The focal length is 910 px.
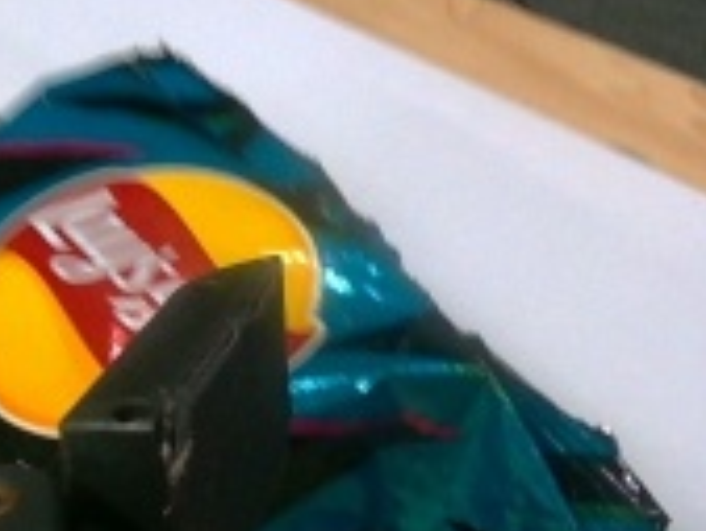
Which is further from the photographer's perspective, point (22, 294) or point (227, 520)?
point (22, 294)

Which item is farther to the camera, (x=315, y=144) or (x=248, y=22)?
(x=248, y=22)

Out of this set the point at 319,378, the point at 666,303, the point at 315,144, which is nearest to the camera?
the point at 319,378

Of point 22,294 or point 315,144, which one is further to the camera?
point 315,144

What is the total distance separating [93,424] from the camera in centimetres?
6.9

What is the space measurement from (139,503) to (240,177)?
0.107 m

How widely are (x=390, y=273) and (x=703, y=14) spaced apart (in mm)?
1506

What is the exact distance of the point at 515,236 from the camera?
29.9cm

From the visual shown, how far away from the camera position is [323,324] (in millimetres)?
144

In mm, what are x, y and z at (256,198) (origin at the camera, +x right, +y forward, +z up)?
(-16, 165, 12)

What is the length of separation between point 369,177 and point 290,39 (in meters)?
0.089

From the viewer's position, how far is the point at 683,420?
0.247m

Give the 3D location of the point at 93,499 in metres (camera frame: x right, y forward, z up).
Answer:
(-0.019, 0.070, -0.018)

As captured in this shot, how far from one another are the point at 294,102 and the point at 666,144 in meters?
0.148

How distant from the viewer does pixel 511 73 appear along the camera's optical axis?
1.281ft

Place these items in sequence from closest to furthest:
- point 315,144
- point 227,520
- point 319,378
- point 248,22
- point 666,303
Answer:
point 227,520
point 319,378
point 666,303
point 315,144
point 248,22

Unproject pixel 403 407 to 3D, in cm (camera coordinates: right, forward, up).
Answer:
(0.8, 13.8, -2.2)

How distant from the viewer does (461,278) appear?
28.8cm

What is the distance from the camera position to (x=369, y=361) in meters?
0.138

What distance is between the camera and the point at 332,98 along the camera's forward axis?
0.352 m

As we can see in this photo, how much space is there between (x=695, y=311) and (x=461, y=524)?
16.0 centimetres

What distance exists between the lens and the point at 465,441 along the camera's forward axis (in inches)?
5.48

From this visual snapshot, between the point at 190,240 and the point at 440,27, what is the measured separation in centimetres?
28.7
